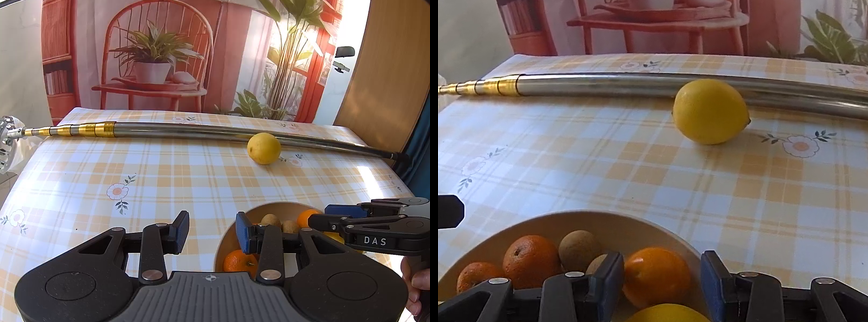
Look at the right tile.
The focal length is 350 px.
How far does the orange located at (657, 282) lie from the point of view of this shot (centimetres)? about 14.5 cm
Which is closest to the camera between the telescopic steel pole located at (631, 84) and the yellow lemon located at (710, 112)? the yellow lemon
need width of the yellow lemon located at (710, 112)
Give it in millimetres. about 59 mm
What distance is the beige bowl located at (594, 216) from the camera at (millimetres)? about 219 mm
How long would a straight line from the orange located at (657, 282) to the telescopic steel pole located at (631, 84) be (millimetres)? about 268 mm
